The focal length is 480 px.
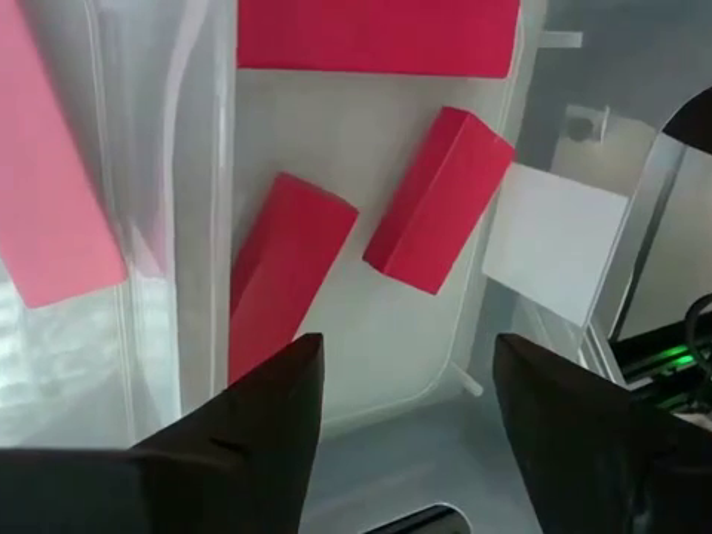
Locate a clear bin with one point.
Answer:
[192,193]

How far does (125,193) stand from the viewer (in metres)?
0.13

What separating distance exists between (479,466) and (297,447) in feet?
0.48

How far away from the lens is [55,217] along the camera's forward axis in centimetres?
11.3

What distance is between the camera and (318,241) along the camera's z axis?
0.15 metres

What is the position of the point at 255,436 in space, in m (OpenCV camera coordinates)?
(-0.013, 0.022, 0.061)

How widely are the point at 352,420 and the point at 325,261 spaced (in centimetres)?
9.2

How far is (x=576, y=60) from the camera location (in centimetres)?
17.9

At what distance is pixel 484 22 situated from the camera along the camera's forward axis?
14.8 centimetres

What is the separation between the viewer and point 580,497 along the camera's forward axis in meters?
0.07

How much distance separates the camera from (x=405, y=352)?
21.8cm

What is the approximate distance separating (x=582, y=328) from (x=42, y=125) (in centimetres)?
19.0

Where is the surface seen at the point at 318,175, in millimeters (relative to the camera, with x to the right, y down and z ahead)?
(-13, -31, 164)

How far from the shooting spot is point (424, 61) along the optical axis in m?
0.14

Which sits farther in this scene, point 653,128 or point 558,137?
point 558,137

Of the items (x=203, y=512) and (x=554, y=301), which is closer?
(x=203, y=512)

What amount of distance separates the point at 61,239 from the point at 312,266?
0.07 metres

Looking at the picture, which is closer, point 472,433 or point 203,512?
point 203,512
